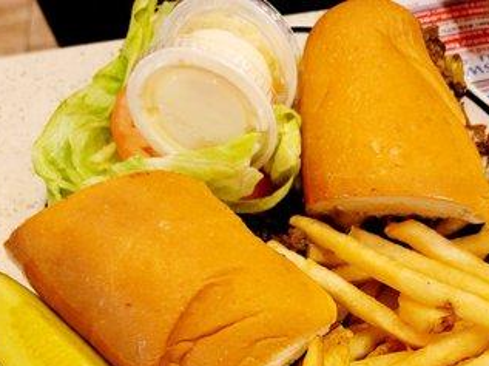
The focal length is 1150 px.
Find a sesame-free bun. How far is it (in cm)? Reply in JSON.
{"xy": [173, 292], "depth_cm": 45.5}
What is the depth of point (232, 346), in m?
0.457
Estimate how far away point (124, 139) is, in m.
0.540
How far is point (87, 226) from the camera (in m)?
0.468
